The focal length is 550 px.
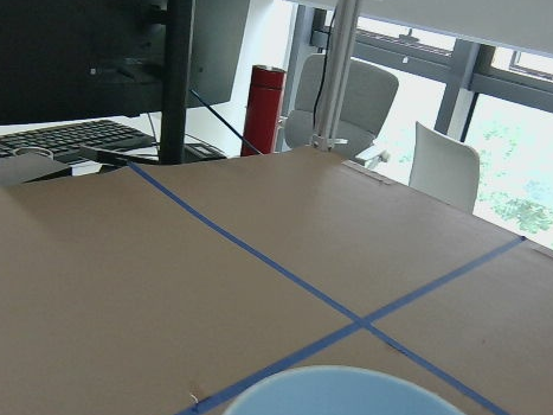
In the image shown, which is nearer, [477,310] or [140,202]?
[477,310]

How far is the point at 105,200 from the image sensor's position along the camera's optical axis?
65.6 centimetres

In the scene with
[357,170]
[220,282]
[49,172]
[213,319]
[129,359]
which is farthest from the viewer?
[357,170]

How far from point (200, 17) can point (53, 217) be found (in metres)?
0.429

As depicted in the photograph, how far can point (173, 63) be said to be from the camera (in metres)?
0.829

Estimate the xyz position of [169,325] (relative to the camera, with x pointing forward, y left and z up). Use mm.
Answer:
(455, 89, -98)

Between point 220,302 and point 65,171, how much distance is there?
0.400 metres

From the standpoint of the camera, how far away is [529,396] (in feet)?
1.476

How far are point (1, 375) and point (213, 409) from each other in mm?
145

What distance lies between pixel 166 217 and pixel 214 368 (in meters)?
0.268

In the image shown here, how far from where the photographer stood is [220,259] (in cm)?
57.6

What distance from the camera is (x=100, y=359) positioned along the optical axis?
404 mm

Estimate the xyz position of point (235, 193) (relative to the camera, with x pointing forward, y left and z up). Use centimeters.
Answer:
(75.0, 5.6, 1.8)

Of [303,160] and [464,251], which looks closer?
[464,251]

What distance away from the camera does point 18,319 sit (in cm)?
43.1

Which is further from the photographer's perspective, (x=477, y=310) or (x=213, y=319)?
(x=477, y=310)

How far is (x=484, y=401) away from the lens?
1.420ft

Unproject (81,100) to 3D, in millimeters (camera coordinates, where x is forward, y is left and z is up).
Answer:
(773, 271, 149)

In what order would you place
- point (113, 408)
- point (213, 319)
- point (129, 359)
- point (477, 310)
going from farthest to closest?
point (477, 310) > point (213, 319) > point (129, 359) > point (113, 408)

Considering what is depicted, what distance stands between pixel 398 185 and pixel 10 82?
591 millimetres

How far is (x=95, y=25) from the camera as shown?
2.438 feet

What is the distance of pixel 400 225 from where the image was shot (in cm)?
75.3

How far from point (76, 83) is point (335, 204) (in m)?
0.394
